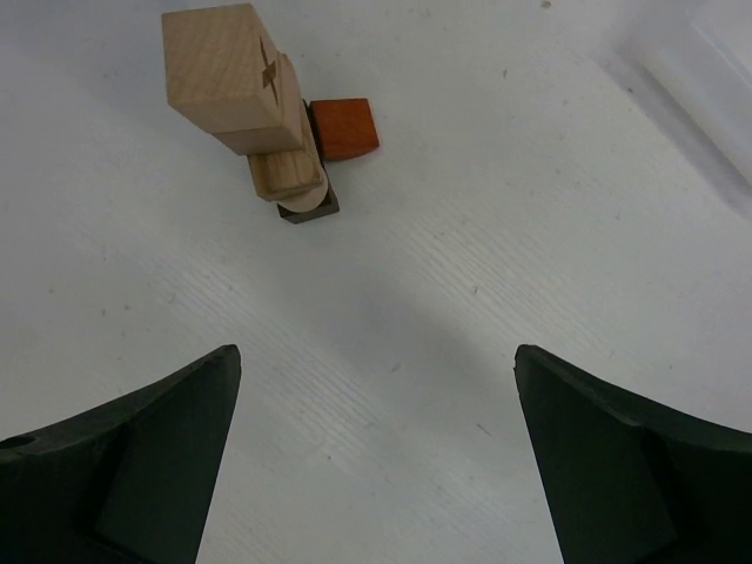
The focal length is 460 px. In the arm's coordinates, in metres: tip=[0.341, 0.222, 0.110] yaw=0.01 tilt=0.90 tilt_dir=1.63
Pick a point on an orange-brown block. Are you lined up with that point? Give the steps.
Orange-brown block: at (344, 128)
Spot straight below the gripper: (394, 324)
Gap right in the image ≈ -0.028 m
Gap up in the image ≈ 0.110 m
Image right, in the arm's axes = (cos(yaw), sin(yaw)) = (cos(0.01), sin(0.01)) = (1.000, 0.010)
Image up, in the arm's axes = (-sin(yaw), cos(yaw)) = (-0.010, 1.000)
Move = gap right × image right + gap up × image up = -0.028 × (1.000, 0.010) + 0.110 × (-0.010, 1.000) = (-0.029, 0.110) m
New position = tip + move = (0.341, 0.222) + (-0.029, 0.110) = (0.312, 0.332) m
Distance to move = √((-0.029)² + 0.110²) = 0.114 m
Lined up (within 0.02 m)? 0.114 ≥ 0.02, so no
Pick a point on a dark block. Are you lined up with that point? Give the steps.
Dark block: at (311, 209)
Spot straight below the gripper: (394, 324)
Gap right in the image ≈ -0.043 m
Gap up in the image ≈ 0.062 m
Image right, in the arm's axes = (cos(yaw), sin(yaw)) = (cos(0.01), sin(0.01)) = (1.000, 0.010)
Image up, in the arm's axes = (-sin(yaw), cos(yaw)) = (-0.010, 1.000)
Move = gap right × image right + gap up × image up = -0.043 × (1.000, 0.010) + 0.062 × (-0.010, 1.000) = (-0.044, 0.062) m
New position = tip + move = (0.341, 0.222) + (-0.044, 0.062) = (0.297, 0.284) m
Distance to move = √((-0.044)² + 0.062²) = 0.076 m
Lined up (within 0.02 m)? 0.076 ≥ 0.02, so no
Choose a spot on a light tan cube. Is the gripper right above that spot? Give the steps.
Light tan cube: at (223, 71)
Spot straight below the gripper: (394, 324)
Gap right in the image ≈ -0.050 m
Gap up in the image ≈ 0.087 m
Image right, in the arm's axes = (cos(yaw), sin(yaw)) = (cos(0.01), sin(0.01)) = (1.000, 0.010)
Image up, in the arm's axes = (-sin(yaw), cos(yaw)) = (-0.010, 1.000)
Move = gap right × image right + gap up × image up = -0.050 × (1.000, 0.010) + 0.087 × (-0.010, 1.000) = (-0.051, 0.086) m
New position = tip + move = (0.341, 0.222) + (-0.051, 0.086) = (0.290, 0.308) m
Distance to move = √((-0.051)² + 0.086²) = 0.100 m
Lined up (within 0.02 m)? 0.100 ≥ 0.02, so no
